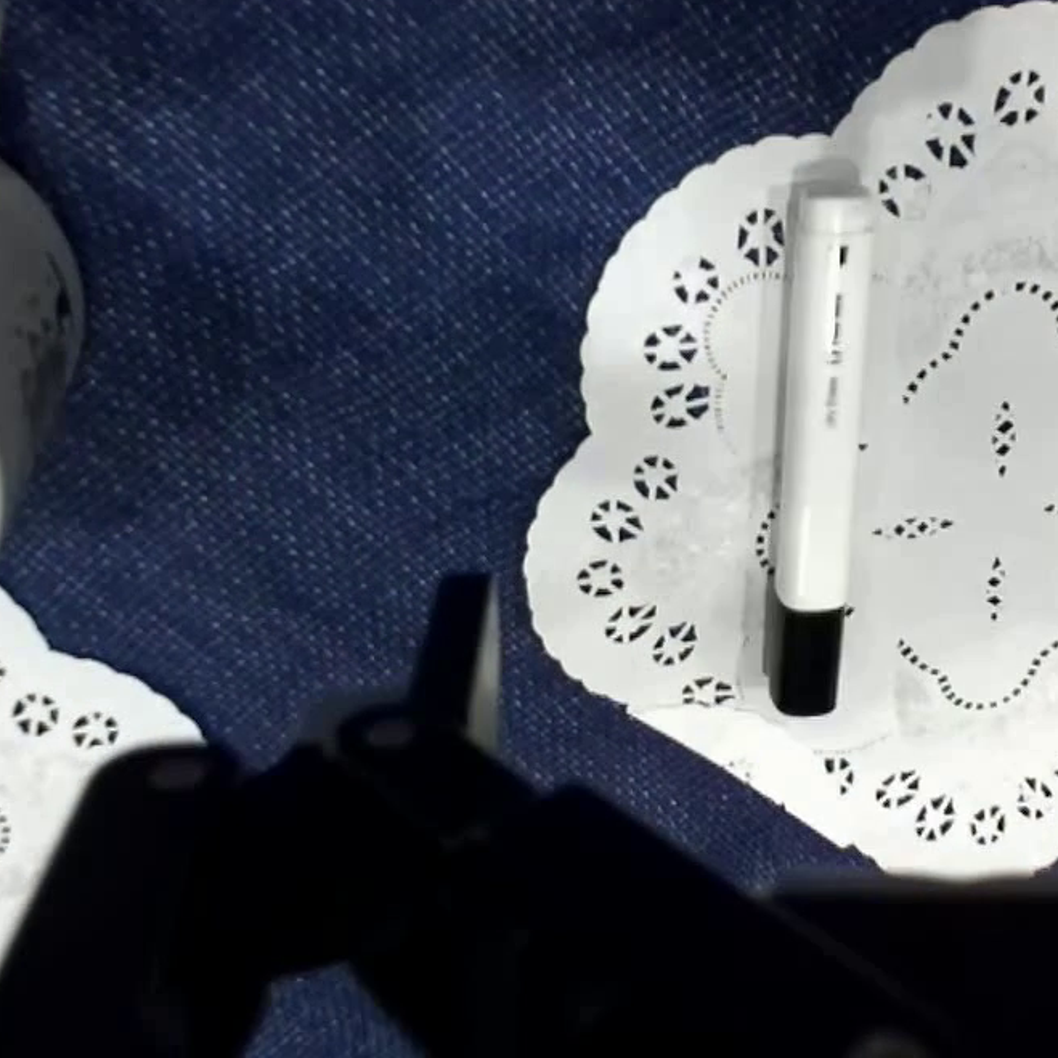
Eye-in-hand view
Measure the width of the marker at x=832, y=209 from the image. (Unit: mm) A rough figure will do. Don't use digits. twenty-one millimetres
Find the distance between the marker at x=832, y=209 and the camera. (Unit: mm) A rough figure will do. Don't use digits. two hundred seventy-nine millimetres
